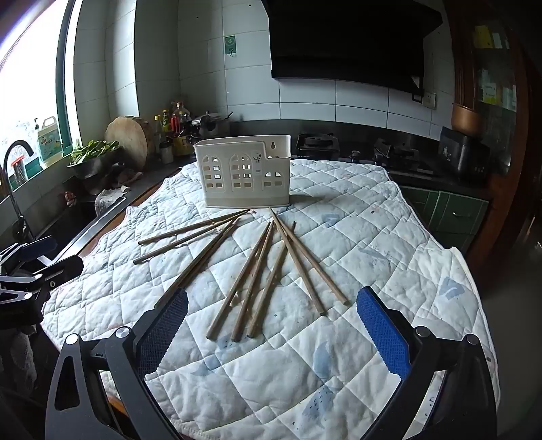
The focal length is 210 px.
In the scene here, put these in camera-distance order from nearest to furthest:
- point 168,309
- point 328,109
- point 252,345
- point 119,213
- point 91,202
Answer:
1. point 168,309
2. point 252,345
3. point 119,213
4. point 91,202
5. point 328,109

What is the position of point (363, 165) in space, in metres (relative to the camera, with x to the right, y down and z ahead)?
(0.328, -0.229, 0.656)

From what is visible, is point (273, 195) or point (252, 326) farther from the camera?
point (273, 195)

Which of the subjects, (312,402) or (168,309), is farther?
(312,402)

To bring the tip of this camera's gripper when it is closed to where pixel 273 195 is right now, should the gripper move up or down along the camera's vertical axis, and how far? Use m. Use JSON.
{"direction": "up", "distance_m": 0.109}

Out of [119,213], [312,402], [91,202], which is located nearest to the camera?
[312,402]

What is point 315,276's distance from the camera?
0.928 feet

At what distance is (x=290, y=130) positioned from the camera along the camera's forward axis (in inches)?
44.67

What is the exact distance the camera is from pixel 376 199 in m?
0.46

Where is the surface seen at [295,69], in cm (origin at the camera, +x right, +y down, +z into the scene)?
(13.9, -87.2, 87.7)

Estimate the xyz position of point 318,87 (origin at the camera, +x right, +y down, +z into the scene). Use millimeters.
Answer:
(277, -822, 968)

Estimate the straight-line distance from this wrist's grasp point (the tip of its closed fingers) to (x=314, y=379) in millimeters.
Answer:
124

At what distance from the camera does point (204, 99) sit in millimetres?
1102

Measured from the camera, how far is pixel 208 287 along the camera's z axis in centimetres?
27.1

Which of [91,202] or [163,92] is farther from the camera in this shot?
[163,92]

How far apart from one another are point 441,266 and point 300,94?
1.15 m

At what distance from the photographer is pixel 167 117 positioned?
2.943 ft

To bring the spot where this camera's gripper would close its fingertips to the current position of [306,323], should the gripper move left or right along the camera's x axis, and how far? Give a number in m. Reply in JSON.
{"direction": "right", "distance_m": 0.040}

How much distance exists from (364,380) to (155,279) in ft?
1.02

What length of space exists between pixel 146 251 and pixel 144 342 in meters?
0.33

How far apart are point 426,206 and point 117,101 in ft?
5.37

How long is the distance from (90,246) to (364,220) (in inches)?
24.69

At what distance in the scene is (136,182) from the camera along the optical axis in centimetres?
72.5

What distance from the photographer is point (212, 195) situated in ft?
1.43

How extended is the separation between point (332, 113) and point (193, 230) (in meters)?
1.09

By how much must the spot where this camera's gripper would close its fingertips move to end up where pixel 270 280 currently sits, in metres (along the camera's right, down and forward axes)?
(0.000, 0.030, 0.144)

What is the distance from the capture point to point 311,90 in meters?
0.99
